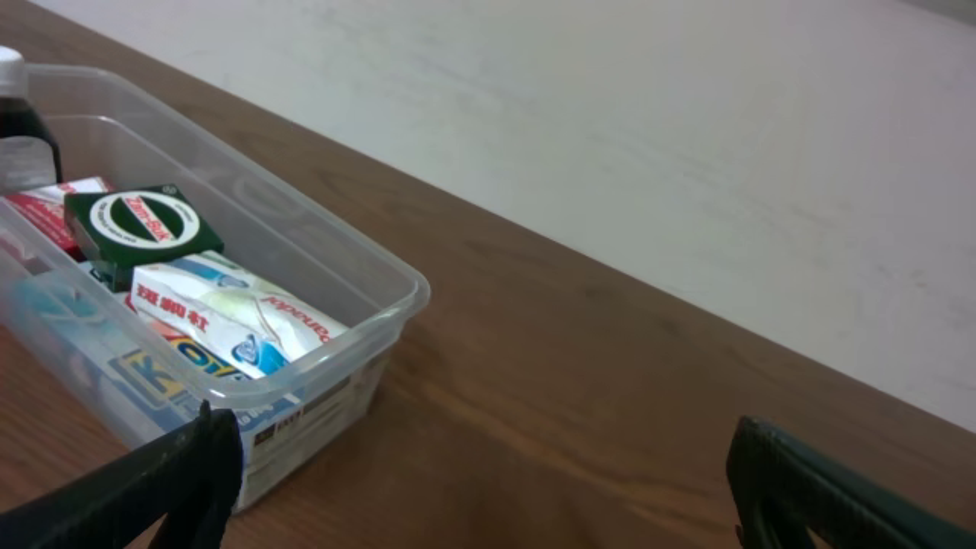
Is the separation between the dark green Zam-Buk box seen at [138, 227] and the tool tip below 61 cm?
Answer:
yes
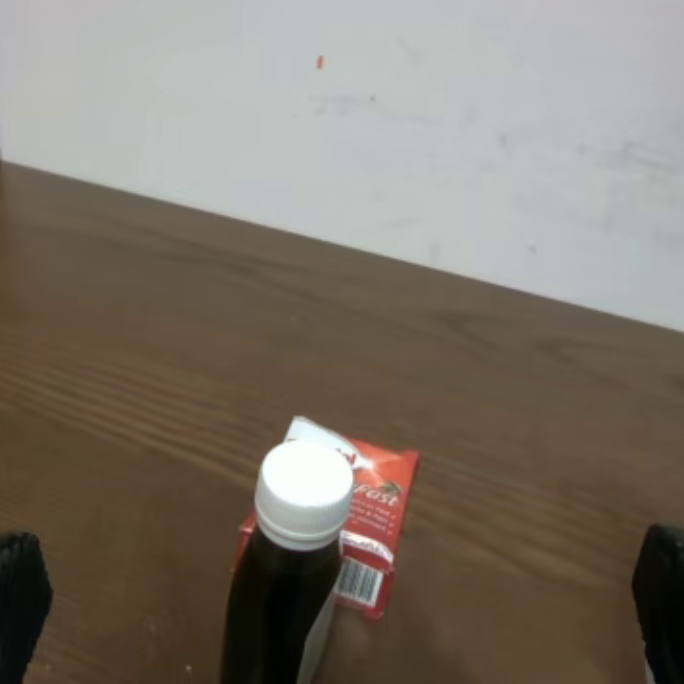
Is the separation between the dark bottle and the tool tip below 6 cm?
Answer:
no
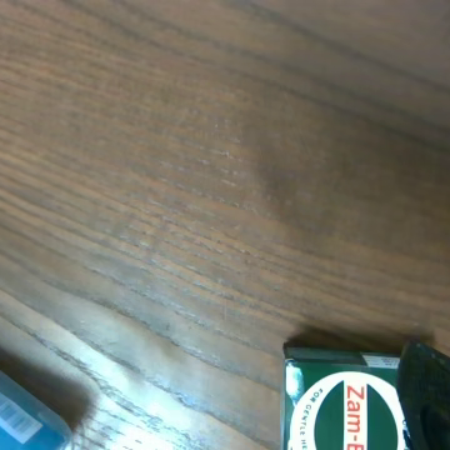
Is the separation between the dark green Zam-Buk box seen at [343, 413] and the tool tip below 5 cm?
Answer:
no
